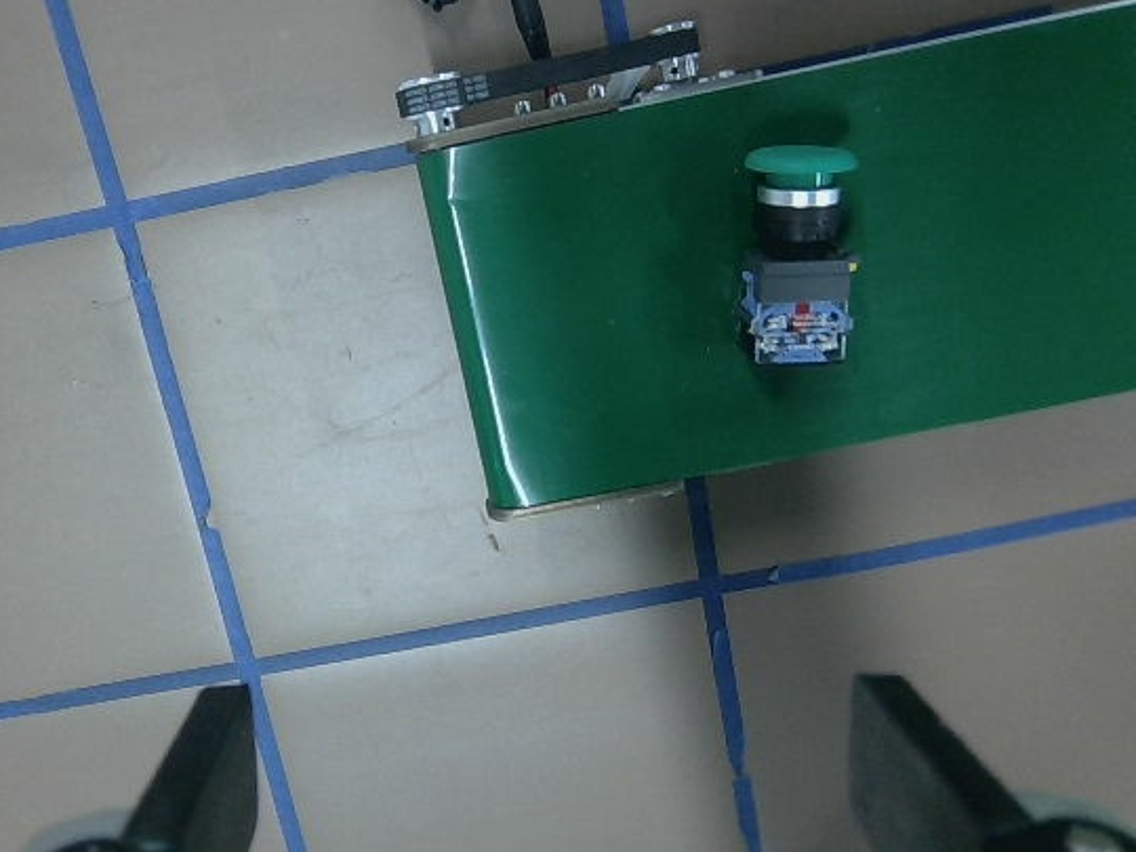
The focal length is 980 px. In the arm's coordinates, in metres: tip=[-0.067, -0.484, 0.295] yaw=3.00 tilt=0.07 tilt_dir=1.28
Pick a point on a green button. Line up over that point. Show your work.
Green button: pixel (792, 167)
Where the gripper would land: (509, 386)
Gap right in the image ≈ 0.103 m
Gap up in the image ≈ 0.084 m
Image right, in the arm's axes = (cos(yaw), sin(yaw)) = (cos(3.00), sin(3.00)) = (-0.990, 0.141)
Image up, in the arm's axes = (-sin(yaw), cos(yaw)) = (-0.141, -0.990)
Move = gap right × image right + gap up × image up = 0.103 × (-0.990, 0.141) + 0.084 × (-0.141, -0.990) = (-0.114, -0.069) m
Goal = tip + move = (-0.067, -0.484) + (-0.114, -0.069) = (-0.181, -0.553) m
Length of the move = √((-0.114)² + (-0.069)²) = 0.133 m
Lined up before the move (within 0.02 m)? 0.133 ≥ 0.02, so no
